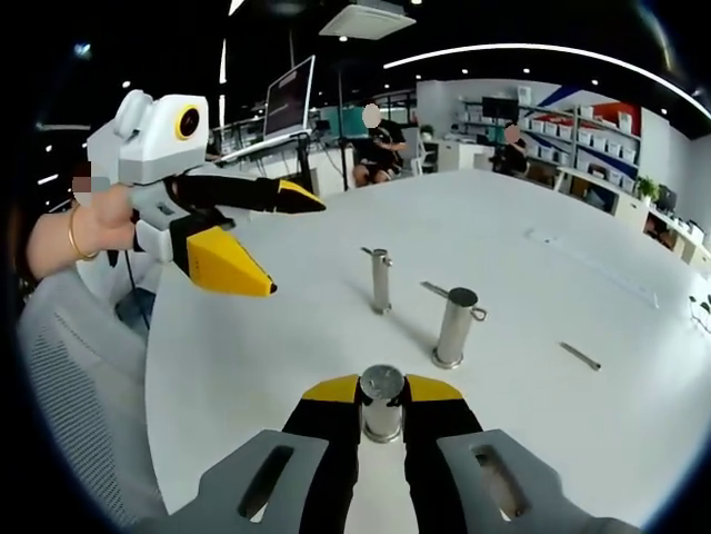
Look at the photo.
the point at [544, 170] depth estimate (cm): 356.4
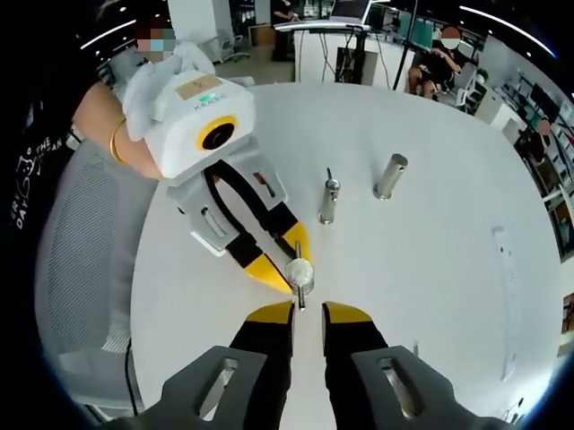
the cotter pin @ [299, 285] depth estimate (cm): 12.2
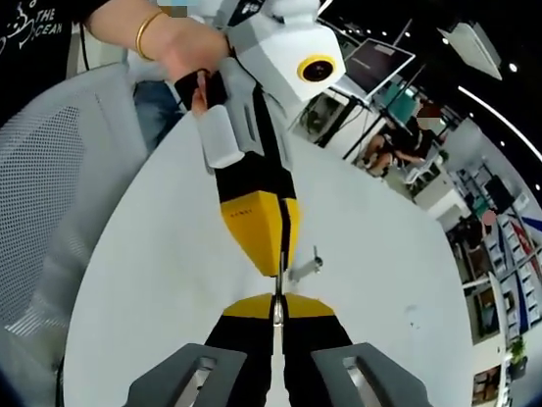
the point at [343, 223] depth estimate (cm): 41.4
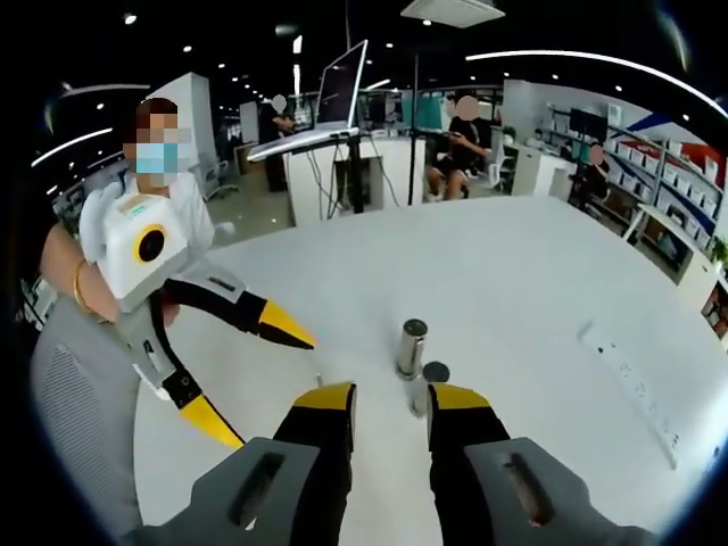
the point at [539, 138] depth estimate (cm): 369.7
